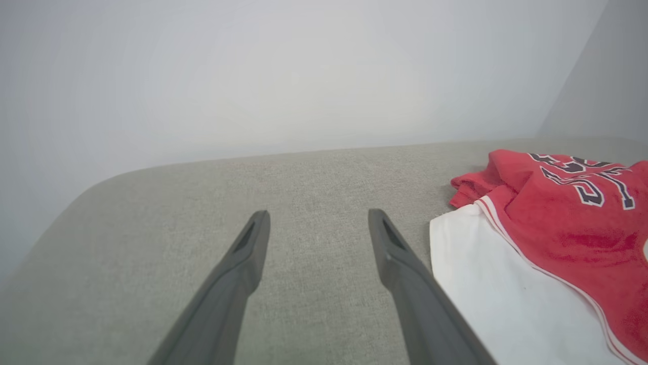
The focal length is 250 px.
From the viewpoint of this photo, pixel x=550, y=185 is 22.4 centimeters away.
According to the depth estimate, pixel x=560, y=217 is 21.9 centimeters from the camera.
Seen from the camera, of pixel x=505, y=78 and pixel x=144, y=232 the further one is pixel x=505, y=78.
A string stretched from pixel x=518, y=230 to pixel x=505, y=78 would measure 48.6 centimeters.
